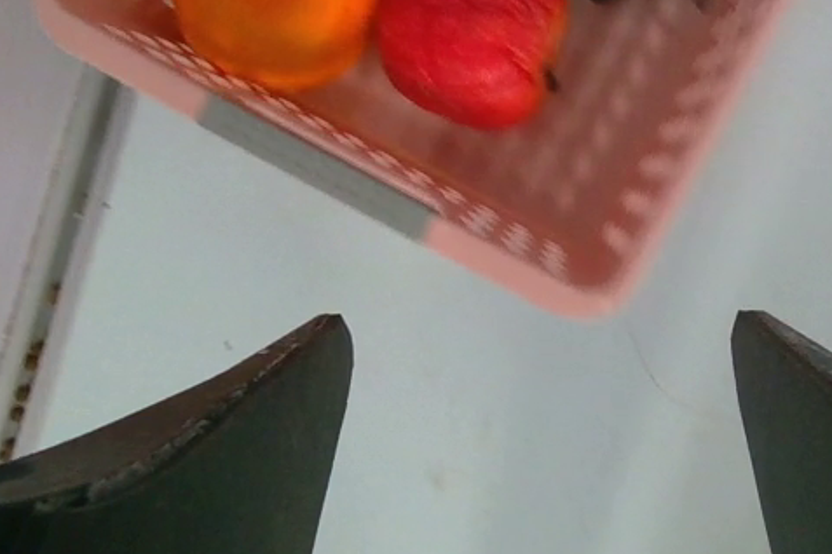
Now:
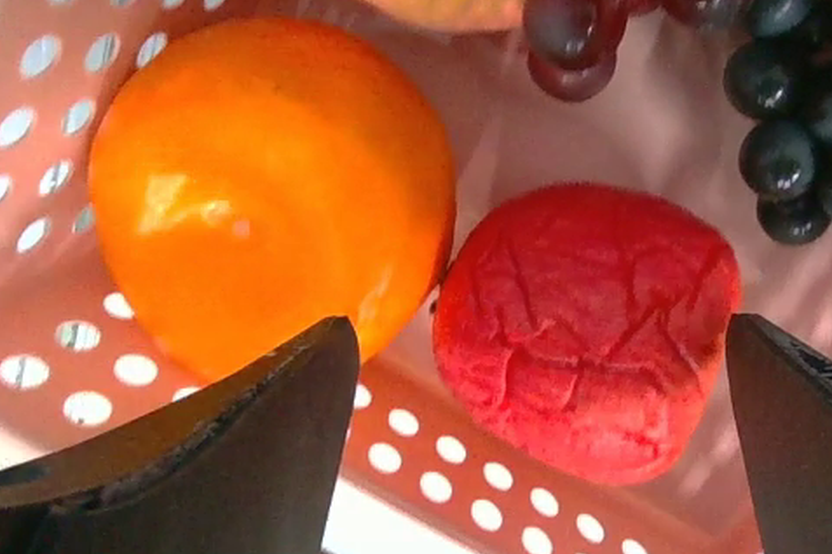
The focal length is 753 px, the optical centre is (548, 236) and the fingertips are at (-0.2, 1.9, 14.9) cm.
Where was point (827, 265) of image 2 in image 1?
[631, 29]
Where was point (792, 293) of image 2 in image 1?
[612, 50]
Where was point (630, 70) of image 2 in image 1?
out of view
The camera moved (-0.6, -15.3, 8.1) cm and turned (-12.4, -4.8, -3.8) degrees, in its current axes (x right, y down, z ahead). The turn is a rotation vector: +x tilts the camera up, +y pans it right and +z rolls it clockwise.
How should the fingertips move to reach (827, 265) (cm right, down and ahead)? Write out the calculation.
Same point in image 1: (631, 29)
Lens distortion: small
Without the rotation = (631, 29) rotated by (12.4, 4.8, 3.8) degrees = (727, -156)
Disparity in y = -156 - 265 = -421 px
Pixels from centre = -156 - 236 = -392 px
Depth = (focal length * move down - pixels from centre * move ahead) / disparity = (753 * (-15.3) - (-392) * 8.1) / (-421) = (-11520.9 - (-3175.2)) / (-421) = -8345.7 / (-421) = 19.8 cm
Right of the camera = (x - centre x) * depth / focal length = (827 - 548) * 19.8 / 753 = 7.3 cm
Down from the camera = (y - centre y) * depth / focal length = (265 - 236) * 19.8 / 753 = 0.8 cm
Offset = (right, down, depth) - fingertips = (7.3, 0.8, 19.8) - (-0.2, 1.9, 14.9) = (7.5, -1.1, 4.9) cm
Between the fingers? no
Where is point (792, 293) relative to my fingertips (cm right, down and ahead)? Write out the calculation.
Same point in image 1: (612, 50)
Lens distortion: small
Without the rotation = (612, 50) rotated by (12.4, 4.8, 3.8) degrees = (704, -132)
Disparity in y = -132 - 293 = -425 px
Pixels from centre = -132 - 236 = -368 px
Depth = (focal length * move down - pixels from centre * move ahead) / disparity = (753 * (-15.3) - (-368) * 8.1) / (-425) = (-11520.9 - (-2980.8)) / (-425) = -8540.1 / (-425) = 20.1 cm
Right of the camera = (x - centre x) * depth / focal length = (792 - 548) * 20.1 / 753 = 6.5 cm
Down from the camera = (y - centre y) * depth / focal length = (293 - 236) * 20.1 / 753 = 1.5 cm
Offset = (right, down, depth) - fingertips = (6.5, 1.5, 20.1) - (-0.2, 1.9, 14.9) = (6.7, -0.4, 5.2) cm
Between the fingers? no
